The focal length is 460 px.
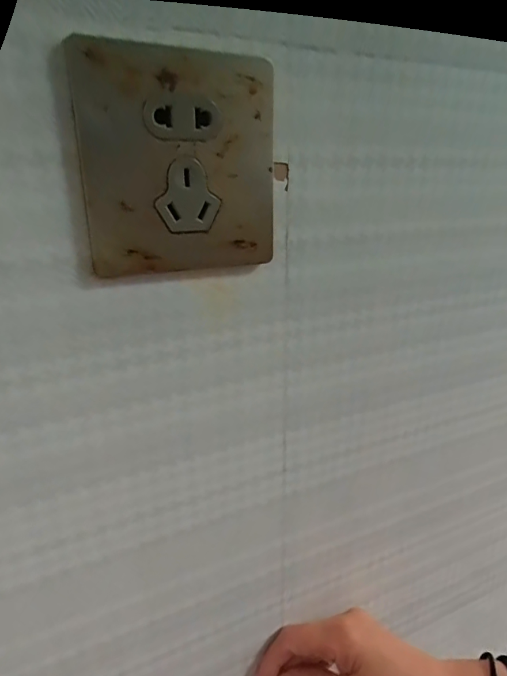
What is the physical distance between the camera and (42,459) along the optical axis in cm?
21.3

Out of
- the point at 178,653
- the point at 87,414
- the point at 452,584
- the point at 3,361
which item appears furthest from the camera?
the point at 452,584

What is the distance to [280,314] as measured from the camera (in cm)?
24.9

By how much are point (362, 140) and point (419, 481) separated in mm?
249

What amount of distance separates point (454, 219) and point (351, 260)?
82mm

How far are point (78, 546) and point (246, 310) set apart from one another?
0.150m

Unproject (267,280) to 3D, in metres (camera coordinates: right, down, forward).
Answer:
(0.007, -0.031, 0.241)

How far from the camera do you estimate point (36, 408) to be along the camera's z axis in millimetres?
206

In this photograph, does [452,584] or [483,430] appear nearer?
[483,430]

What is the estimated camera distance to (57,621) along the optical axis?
9.60 inches

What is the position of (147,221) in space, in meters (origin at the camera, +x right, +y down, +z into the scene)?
(-0.046, -0.050, 0.198)

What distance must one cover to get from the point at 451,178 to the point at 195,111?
0.170 m

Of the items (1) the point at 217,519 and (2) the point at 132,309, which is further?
(1) the point at 217,519

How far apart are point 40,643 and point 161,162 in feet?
0.832

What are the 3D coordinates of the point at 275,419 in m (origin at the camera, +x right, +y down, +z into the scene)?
(0.013, 0.048, 0.270)

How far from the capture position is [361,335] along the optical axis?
281 mm

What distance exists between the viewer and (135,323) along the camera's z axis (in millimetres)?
214

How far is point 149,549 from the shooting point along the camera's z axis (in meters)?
0.255

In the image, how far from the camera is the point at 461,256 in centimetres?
29.9

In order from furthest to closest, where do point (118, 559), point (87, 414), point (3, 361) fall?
point (118, 559) → point (87, 414) → point (3, 361)

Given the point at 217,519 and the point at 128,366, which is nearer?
the point at 128,366

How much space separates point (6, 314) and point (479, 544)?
432 mm

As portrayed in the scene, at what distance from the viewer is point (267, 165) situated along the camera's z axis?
0.214 metres
